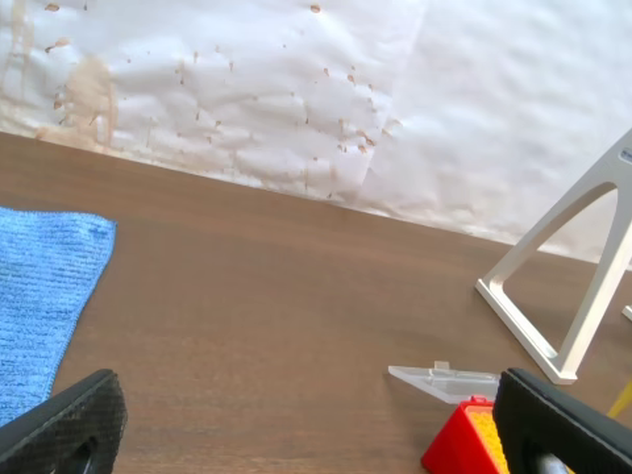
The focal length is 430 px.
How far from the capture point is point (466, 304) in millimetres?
535

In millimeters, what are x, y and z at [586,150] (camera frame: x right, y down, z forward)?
(453, -144, 728)

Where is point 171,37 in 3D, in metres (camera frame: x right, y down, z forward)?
(-0.177, -0.245, 0.516)

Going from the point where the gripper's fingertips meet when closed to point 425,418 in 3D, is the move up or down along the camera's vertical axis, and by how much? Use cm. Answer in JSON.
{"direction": "down", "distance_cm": 11.1}

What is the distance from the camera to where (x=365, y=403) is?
1.114ft

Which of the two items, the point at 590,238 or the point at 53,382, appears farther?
the point at 590,238

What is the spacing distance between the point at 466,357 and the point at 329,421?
0.631 ft

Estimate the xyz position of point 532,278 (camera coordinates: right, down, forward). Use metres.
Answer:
(0.340, 0.065, 0.681)

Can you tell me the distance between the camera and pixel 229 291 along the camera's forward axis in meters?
0.400

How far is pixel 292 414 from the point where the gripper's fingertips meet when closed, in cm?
23.0

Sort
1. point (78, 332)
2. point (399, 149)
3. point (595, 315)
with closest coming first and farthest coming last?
point (78, 332) < point (595, 315) < point (399, 149)

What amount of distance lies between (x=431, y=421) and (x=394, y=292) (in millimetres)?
177

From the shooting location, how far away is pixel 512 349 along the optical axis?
48.1 cm

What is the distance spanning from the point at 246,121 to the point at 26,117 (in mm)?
276

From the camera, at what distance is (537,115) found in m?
0.677

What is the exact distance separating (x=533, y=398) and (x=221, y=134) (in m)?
0.557

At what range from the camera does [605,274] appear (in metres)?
0.420

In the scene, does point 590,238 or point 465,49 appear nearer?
point 465,49

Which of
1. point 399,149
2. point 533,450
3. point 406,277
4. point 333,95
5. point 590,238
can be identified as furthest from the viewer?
point 590,238

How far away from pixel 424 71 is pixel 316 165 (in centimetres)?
19.9

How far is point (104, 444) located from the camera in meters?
0.091

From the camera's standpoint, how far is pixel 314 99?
0.586m

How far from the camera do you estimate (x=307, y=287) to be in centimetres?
45.0

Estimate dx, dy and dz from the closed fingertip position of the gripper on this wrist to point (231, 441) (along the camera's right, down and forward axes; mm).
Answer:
(-51, 96, 175)

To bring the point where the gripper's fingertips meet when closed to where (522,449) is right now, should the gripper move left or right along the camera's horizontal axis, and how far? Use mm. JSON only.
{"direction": "right", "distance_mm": 43}

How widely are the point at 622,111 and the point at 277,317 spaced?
26.76 inches

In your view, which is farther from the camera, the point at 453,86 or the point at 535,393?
the point at 453,86
